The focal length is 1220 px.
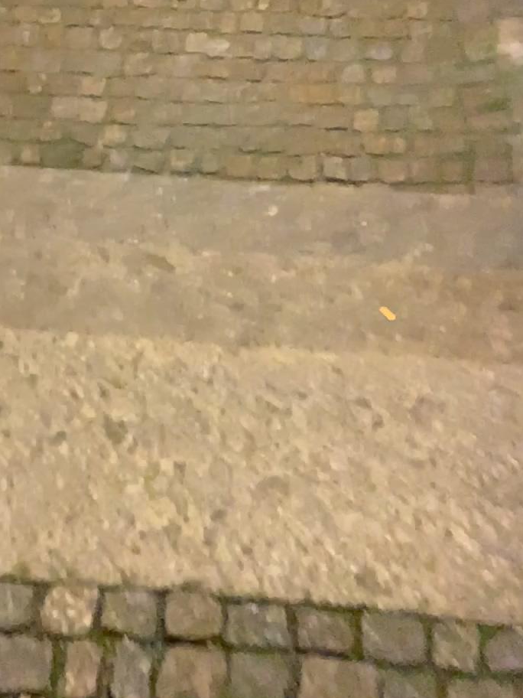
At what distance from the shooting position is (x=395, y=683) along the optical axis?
127cm

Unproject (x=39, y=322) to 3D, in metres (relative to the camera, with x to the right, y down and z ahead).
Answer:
(-0.32, -0.04, 1.75)

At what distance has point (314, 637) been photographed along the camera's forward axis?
4.26 feet

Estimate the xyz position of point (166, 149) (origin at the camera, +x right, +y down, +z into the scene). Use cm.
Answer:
(-19, -40, 246)

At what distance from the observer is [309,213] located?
7.28 feet

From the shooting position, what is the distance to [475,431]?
1.47m

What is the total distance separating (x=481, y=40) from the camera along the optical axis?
2733 millimetres

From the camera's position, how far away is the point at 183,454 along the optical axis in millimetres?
1441

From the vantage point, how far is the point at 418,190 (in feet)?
7.77

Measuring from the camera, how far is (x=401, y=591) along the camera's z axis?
1336mm

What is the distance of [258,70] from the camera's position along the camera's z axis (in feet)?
8.71

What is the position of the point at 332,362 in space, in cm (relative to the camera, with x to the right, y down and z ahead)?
(9, 2, 157)

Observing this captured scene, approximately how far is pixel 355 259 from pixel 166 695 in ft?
3.16
